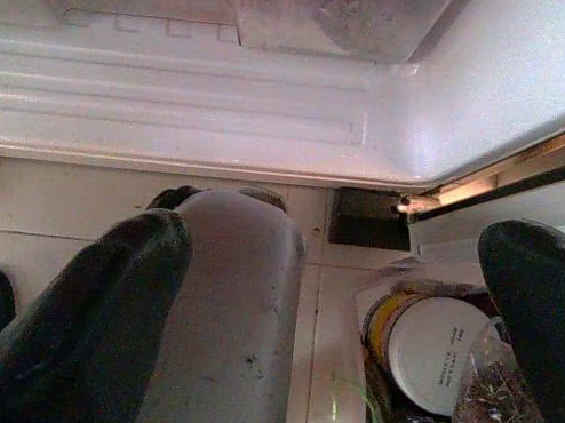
whats closer to the camera the spot at pixel (326, 364) or the spot at pixel (150, 89)
The spot at pixel (150, 89)

whats closer to the camera the spot at pixel (79, 327) or the spot at pixel (533, 156)
The spot at pixel (79, 327)

whats closer to the camera the spot at pixel (48, 85) or the spot at pixel (488, 343)
The spot at pixel (488, 343)

Compute the depth of the spot at pixel (323, 9) in camera coordinates.
37.9 cm

